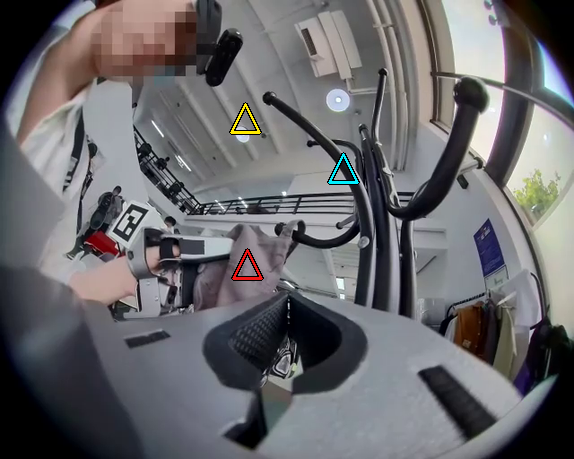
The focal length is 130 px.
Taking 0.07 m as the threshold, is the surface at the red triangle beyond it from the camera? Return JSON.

{"value": true}

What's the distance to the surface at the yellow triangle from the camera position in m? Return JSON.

{"value_m": 4.10}

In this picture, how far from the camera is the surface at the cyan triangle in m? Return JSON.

{"value_m": 0.14}

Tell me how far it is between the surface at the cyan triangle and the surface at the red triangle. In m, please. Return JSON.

{"value_m": 0.16}

